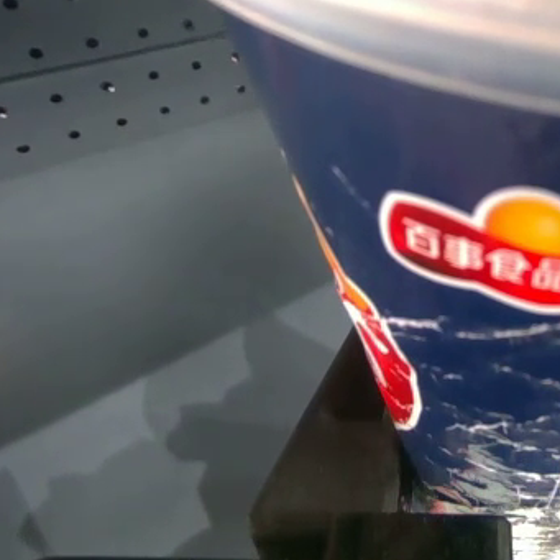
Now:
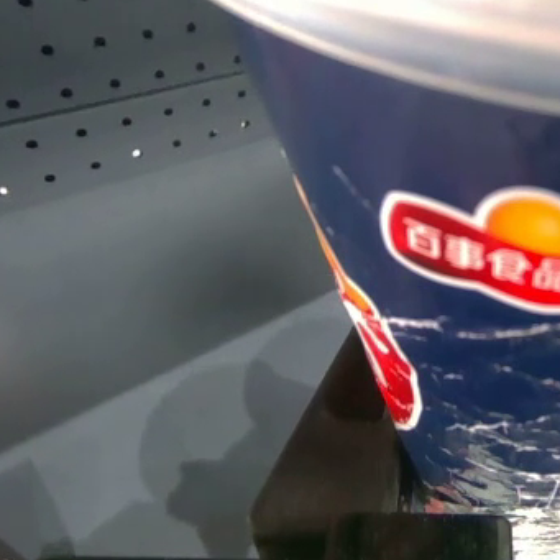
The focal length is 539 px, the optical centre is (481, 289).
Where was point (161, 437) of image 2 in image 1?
[150, 442]
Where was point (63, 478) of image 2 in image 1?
[43, 489]
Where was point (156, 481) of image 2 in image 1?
[146, 491]
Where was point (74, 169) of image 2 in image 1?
[50, 139]
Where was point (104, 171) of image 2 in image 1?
[83, 141]
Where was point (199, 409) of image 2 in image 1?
[191, 410]
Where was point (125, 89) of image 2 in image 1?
[104, 49]
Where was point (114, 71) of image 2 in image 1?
[90, 29]
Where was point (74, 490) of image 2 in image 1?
[56, 501]
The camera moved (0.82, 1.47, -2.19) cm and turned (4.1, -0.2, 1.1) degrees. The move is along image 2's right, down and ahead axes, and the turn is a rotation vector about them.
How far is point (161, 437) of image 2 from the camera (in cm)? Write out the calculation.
In image 1: (150, 442)
Lens distortion: small
With the camera's turn undone = (150, 442) rotated by (-4.1, 0.2, -1.1) degrees = (148, 491)
Parallax in y = 491 − 437 = 54 px
Pixels from centre = 491 − 289 = 202 px
Depth = (focal length × move down − pixels from centre × move ahead) / parallax = (539 × 1.47 − 202 × (-2.19)) / 54 = (792.33 − (-442.38)) / 54 = 1234.71 / 54 = 22.9 cm
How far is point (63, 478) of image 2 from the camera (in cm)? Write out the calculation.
In image 1: (43, 489)
Lens distortion: too large to triangulate
Depth ≈ 21.4 cm
